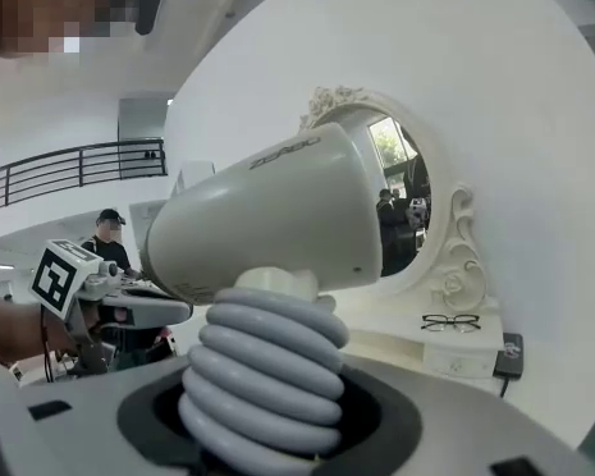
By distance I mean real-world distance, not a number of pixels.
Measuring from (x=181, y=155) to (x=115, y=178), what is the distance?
5.495 feet

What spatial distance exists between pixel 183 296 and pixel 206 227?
0.164 feet

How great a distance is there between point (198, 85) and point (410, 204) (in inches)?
75.82

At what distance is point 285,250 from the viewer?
0.252 ft

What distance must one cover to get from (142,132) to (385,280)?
4.82m

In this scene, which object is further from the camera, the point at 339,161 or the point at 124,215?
the point at 124,215

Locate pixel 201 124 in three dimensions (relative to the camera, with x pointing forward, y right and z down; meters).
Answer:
(1.411, -0.778, -0.986)

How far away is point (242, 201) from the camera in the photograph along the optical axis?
0.07m

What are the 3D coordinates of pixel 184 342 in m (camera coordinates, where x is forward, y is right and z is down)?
(1.054, -0.751, 0.704)

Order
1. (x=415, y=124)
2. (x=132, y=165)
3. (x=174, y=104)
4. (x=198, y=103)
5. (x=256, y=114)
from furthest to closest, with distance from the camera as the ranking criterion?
(x=132, y=165) > (x=174, y=104) > (x=198, y=103) > (x=256, y=114) > (x=415, y=124)

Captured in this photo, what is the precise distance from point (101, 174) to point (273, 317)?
4064 mm

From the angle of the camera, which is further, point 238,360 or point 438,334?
point 438,334

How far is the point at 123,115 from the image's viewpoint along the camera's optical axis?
8.845 feet

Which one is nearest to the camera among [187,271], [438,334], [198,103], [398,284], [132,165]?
[187,271]

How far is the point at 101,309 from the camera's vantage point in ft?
0.45

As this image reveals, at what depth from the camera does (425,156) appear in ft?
1.46

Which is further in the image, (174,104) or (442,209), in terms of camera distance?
(174,104)

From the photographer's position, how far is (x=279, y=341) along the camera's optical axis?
5.8 cm

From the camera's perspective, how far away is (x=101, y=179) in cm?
222.1

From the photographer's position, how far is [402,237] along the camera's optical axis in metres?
0.54

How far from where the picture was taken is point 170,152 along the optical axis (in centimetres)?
244.8

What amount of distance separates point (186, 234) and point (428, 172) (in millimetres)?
561

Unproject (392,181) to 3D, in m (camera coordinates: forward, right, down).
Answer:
(0.537, 0.274, -0.165)
